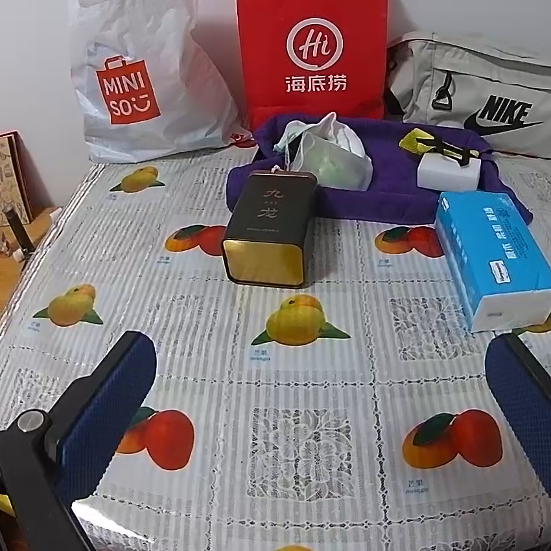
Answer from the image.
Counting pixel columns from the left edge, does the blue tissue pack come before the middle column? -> No
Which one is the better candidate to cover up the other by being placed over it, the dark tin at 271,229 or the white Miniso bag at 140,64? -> The white Miniso bag
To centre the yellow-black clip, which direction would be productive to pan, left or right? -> Right
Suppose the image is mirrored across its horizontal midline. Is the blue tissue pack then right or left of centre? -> Right
